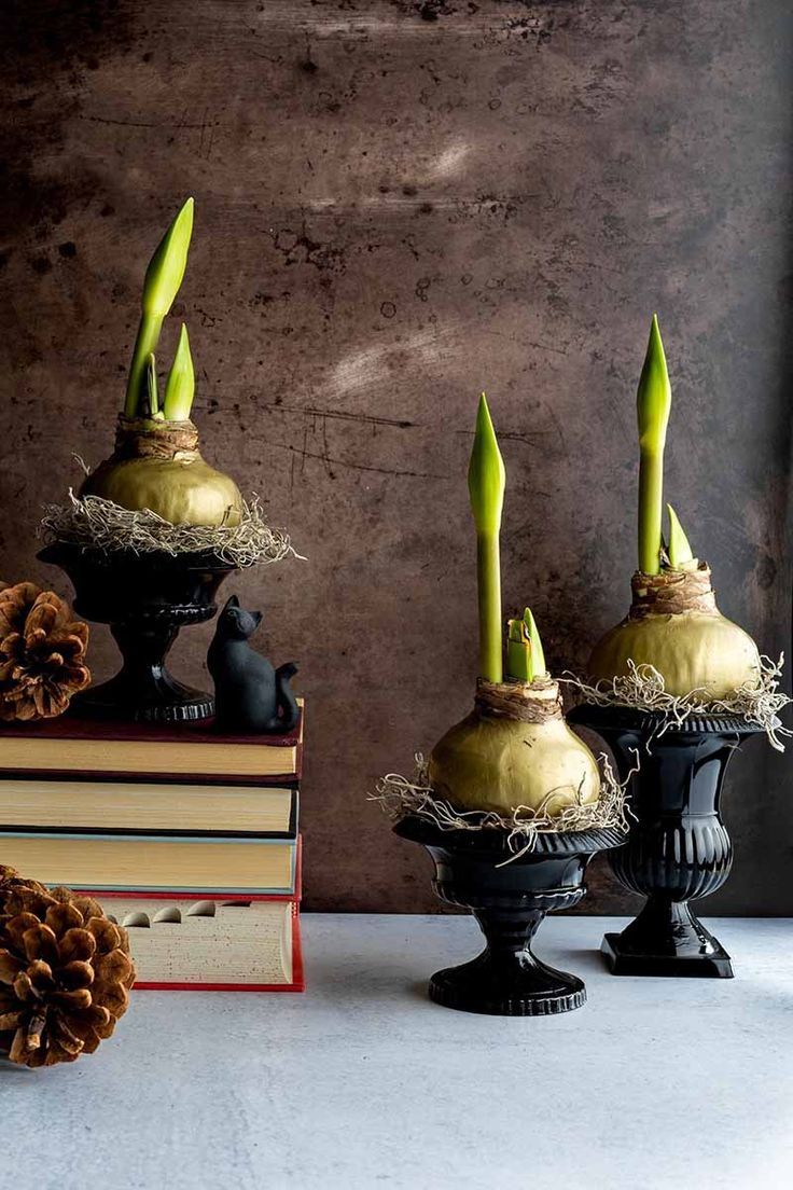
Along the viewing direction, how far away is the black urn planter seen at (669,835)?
The depth is 4.0 feet.
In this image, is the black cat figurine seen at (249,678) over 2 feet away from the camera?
Yes.
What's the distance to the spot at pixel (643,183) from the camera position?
I'd estimate 4.3 feet.
